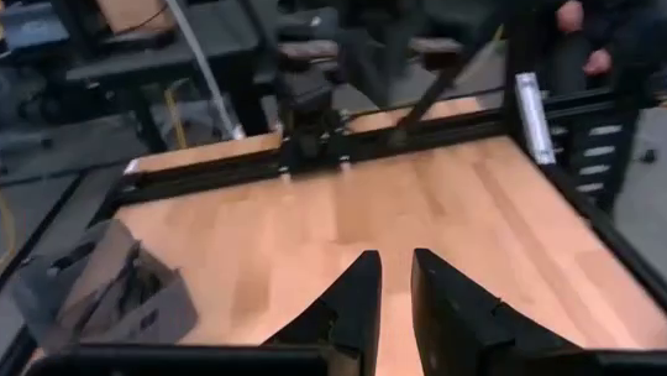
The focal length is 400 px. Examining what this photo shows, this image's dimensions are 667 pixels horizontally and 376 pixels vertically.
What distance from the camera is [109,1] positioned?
1.133 m

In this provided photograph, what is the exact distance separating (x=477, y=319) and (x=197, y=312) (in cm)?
48.3

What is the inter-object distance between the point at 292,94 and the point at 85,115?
355.8 centimetres

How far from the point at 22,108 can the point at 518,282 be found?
4025mm

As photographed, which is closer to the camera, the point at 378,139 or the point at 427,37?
the point at 427,37

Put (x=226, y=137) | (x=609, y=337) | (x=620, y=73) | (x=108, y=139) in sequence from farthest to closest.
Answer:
1. (x=108, y=139)
2. (x=226, y=137)
3. (x=620, y=73)
4. (x=609, y=337)

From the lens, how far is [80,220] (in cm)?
239.8

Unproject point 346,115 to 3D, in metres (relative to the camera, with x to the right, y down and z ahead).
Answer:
(0.028, -0.148, 0.827)

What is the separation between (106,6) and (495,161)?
3.626ft

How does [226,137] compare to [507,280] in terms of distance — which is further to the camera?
[226,137]

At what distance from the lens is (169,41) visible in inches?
42.03

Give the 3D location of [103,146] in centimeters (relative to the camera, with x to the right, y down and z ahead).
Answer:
(-176.0, -31.5, 318.4)

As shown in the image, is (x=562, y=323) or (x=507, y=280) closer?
(x=562, y=323)

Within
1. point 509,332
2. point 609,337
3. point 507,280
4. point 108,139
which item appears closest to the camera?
point 509,332

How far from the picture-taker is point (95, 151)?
3.145 m

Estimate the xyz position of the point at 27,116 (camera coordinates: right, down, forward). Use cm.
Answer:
(-246.5, -57.2, 339.9)

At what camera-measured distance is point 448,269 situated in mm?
88

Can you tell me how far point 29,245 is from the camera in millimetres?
2312

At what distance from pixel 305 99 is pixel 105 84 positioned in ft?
2.104

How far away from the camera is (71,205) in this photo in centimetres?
255.4

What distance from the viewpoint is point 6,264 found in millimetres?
2213

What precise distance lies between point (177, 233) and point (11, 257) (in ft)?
7.204

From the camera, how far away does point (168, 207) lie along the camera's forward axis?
72.1 centimetres
